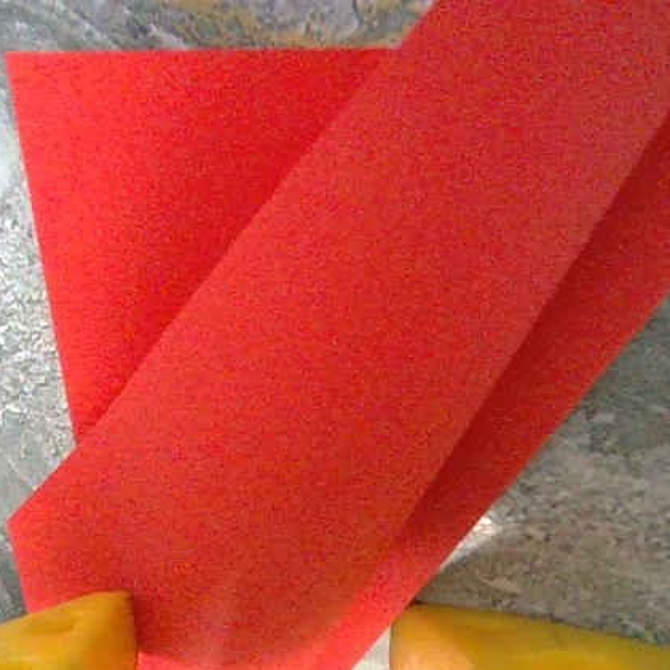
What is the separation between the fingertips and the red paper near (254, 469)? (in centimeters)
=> 2.9 cm
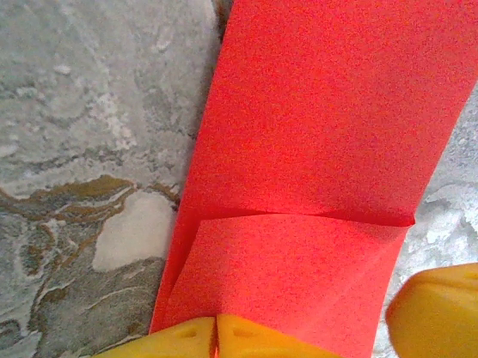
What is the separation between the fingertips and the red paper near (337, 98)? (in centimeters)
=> 7.0 cm
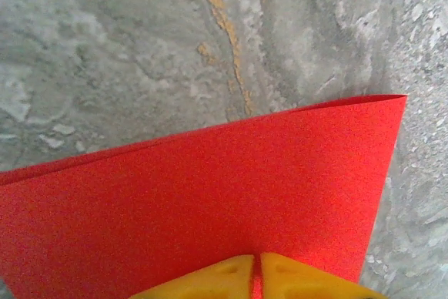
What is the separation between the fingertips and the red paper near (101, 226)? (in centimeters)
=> 4.9 cm
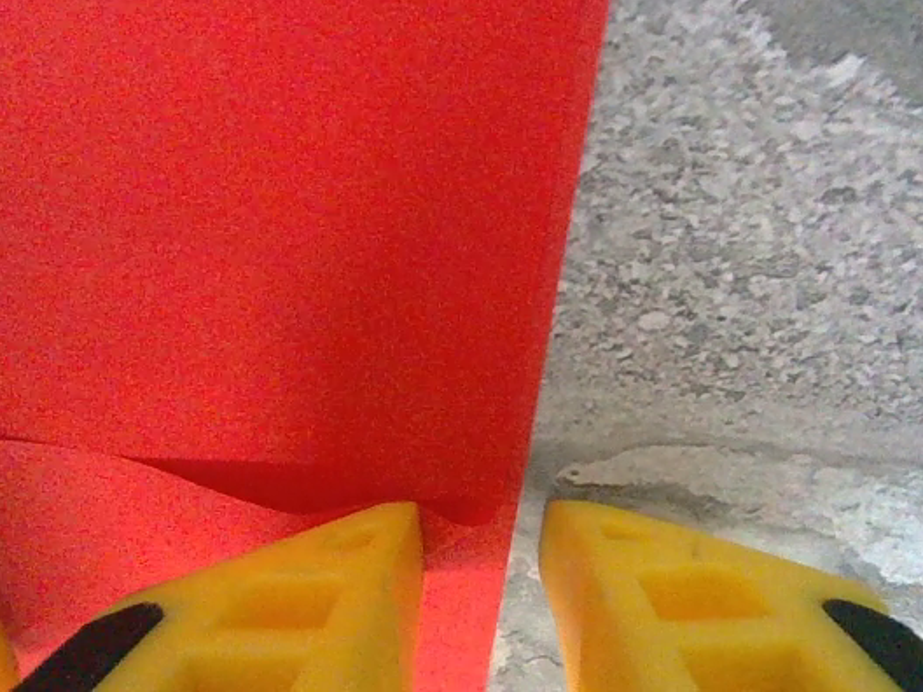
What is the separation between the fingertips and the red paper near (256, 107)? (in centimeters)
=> 6.3 cm
